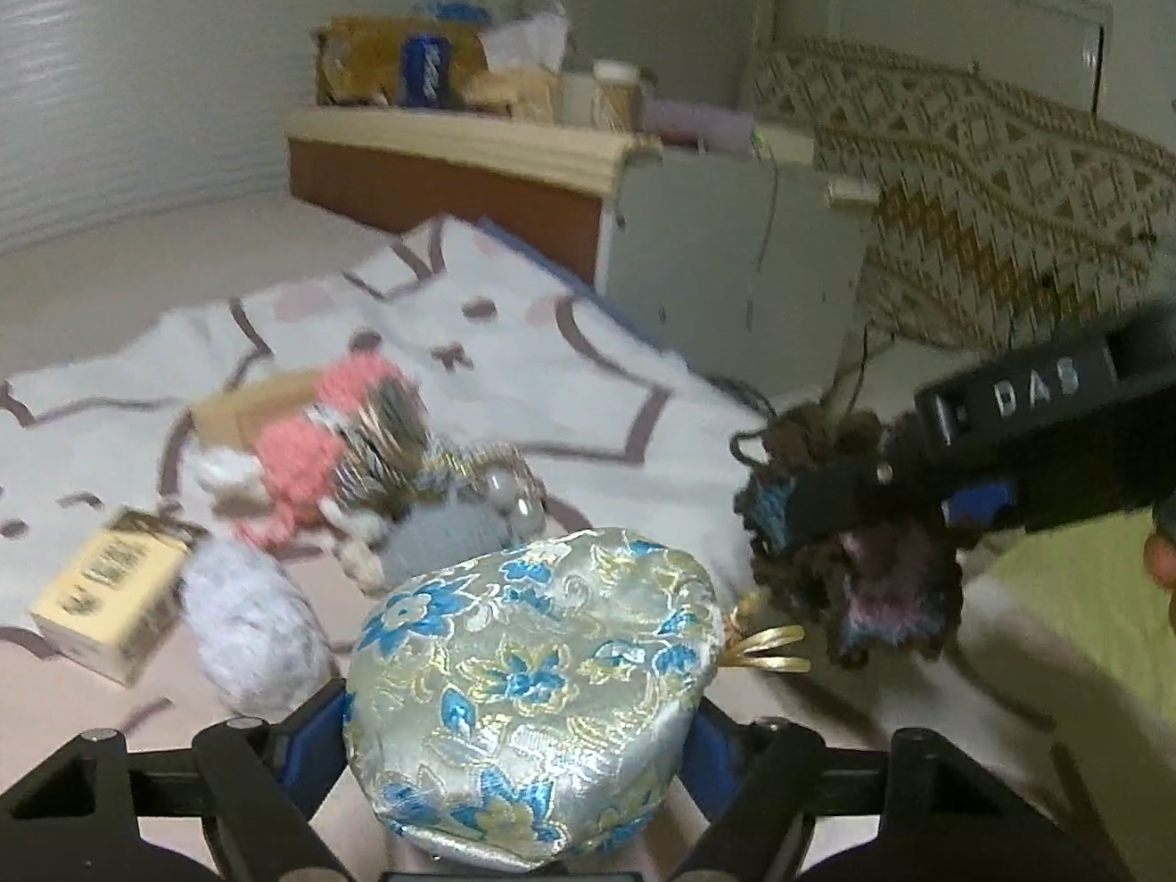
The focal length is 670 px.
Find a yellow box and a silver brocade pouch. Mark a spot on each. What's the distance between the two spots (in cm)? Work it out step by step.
Yellow box: at (111, 591), depth ≈ 23.1 cm
Silver brocade pouch: at (530, 689), depth ≈ 12.3 cm
Gap across the image ≈ 16.3 cm
Depth gap = 23.1 − 12.3 = 10.8 cm
Total distance = √(gap across the image² + depth gap²) = √(16.3² + 10.8²) = 19.6 cm
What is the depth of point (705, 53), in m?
1.222
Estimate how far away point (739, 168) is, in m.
0.450
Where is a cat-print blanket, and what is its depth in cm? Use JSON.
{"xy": [556, 368], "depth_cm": 40.4}
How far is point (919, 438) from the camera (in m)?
0.129
